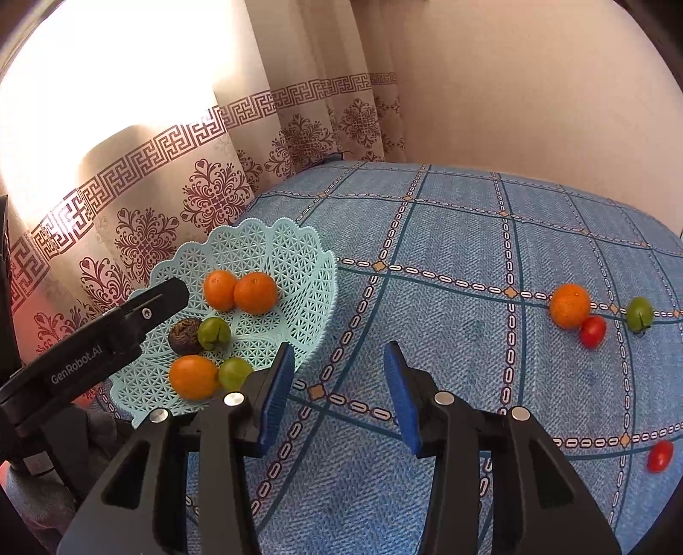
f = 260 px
in the picture how much farther away the spot at 462,83 is than the spot at 382,497
[inches] Answer in JSON. -> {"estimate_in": 21.8}
Tell me: the spot at 542,190 or the blue checked bedcover at 470,239, which is nearer the camera? Answer in JSON. -> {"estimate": "blue checked bedcover at 470,239"}
Estimate how far from the lens the spot at 253,87 is. [inches] Answer in JSON. -> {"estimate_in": 13.7}
Determine whether the spot at 497,311 is located at a distance greater than 10 inches from the camera. Answer in JSON. -> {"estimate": false}
Distance of the spot at 312,405 from the lens? [inches] Answer in JSON. -> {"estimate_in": 6.5}
Estimate the camera's range to the spot at 411,210. [inches] Answer in JSON. -> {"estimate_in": 11.7}
What is the true 3D distance from the blue checked bedcover at 470,239 to the spot at 253,87? [inches] Answer in JSON. -> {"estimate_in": 16.5}
